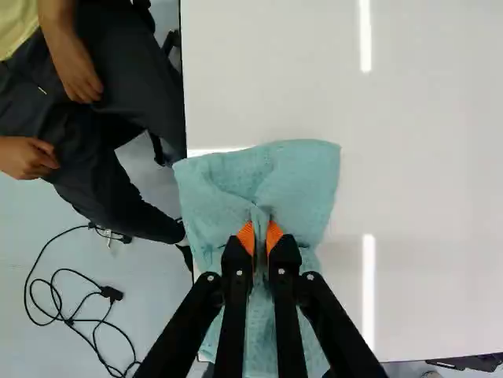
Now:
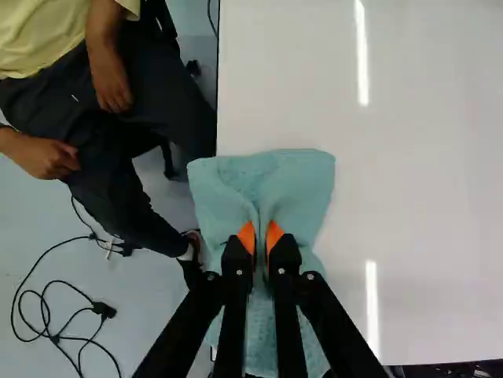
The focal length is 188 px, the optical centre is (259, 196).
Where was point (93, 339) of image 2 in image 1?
[105, 319]
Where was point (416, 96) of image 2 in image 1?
[409, 80]
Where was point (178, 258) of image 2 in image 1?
[176, 244]
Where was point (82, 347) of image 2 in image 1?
[96, 327]
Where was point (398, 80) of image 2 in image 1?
[388, 61]
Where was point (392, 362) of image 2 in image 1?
hidden
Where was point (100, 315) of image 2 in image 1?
[108, 298]
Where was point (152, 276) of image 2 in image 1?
[153, 261]
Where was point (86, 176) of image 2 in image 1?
[67, 174]
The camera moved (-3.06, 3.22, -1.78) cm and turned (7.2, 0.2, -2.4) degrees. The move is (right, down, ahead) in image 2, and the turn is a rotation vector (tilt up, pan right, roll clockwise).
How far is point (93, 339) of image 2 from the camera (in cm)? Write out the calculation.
Same point in image 1: (105, 319)
Lens distortion: too large to triangulate
Depth ≈ 100.8 cm
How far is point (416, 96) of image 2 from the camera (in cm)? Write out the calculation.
Same point in image 1: (409, 80)
Lens distortion: small
With the camera's turn undone = (409, 80) rotated by (-7.2, -0.2, 2.4) degrees = (402, 116)
Parallax in y = 116 - 96 = 20 px
Pixels from centre = 116 - 196 = -80 px
Depth = (focal length · move down - pixels from centre · move ahead) / parallax = (188 · 3.22 - (-80) · (-1.78)) / 20 = (605.36 - 142.4) / 20 = 462.96 / 20 = 23.1 cm
